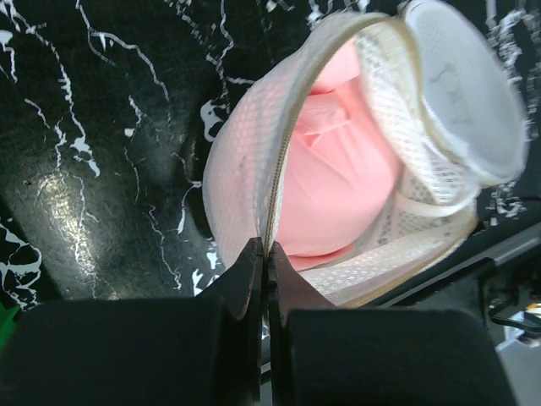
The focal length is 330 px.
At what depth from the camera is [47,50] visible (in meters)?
0.20

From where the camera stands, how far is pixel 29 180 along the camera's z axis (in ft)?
0.67

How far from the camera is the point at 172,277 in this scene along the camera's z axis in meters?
0.25

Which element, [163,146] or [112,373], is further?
[163,146]

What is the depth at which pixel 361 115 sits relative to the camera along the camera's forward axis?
216 mm

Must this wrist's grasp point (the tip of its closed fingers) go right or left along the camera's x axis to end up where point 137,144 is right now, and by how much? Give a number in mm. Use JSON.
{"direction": "left", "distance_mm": 90}

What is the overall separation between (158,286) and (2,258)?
0.10 meters

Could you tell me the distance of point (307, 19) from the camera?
0.25 metres

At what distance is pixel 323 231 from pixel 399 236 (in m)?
0.05

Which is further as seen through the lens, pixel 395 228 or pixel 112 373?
pixel 395 228

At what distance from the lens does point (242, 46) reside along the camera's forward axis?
0.774 ft

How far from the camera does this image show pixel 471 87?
11.94 inches

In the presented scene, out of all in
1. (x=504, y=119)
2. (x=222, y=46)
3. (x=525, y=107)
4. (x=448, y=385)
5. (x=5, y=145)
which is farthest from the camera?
(x=525, y=107)

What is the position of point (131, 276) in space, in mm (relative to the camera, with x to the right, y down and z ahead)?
(-102, 51, 239)

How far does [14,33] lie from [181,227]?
0.501 ft

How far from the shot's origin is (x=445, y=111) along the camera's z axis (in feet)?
0.96

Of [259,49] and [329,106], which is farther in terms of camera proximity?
[259,49]

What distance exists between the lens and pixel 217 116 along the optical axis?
0.785ft

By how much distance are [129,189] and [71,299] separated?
0.09 m

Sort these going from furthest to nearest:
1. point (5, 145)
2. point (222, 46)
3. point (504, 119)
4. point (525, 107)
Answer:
point (525, 107) → point (504, 119) → point (222, 46) → point (5, 145)

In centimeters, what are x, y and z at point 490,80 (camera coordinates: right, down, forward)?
(20.9, -12.0, 31.1)

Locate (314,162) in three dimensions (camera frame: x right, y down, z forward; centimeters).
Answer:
(3.0, -3.0, 23.1)

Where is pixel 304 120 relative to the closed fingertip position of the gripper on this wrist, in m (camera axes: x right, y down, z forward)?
(0.024, -0.076, 0.071)

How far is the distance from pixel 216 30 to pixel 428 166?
17.1cm

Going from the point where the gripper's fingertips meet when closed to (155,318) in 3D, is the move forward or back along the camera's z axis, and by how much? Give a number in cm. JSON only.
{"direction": "back", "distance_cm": 11.0}

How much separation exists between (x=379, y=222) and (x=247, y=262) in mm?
156

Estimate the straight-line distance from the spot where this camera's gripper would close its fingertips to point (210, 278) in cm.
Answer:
5.4
